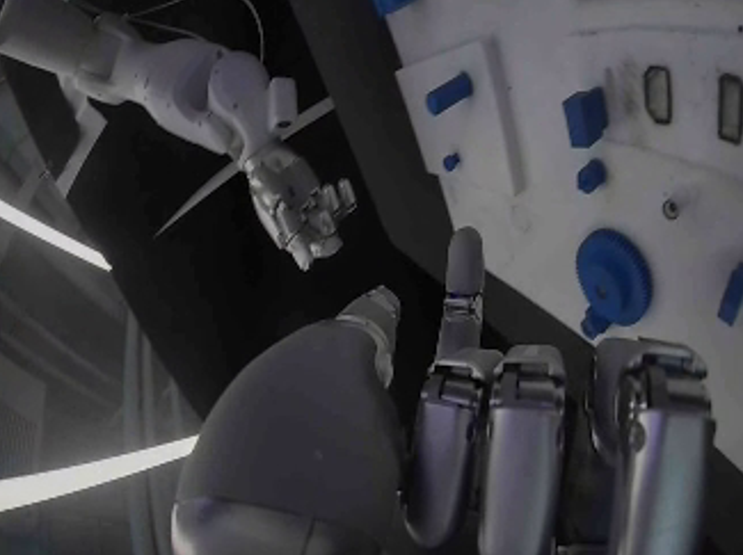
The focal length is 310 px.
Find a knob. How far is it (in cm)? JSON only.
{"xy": [611, 263], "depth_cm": 17.8}
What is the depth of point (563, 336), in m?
0.310
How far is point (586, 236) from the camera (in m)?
0.207
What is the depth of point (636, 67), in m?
0.104
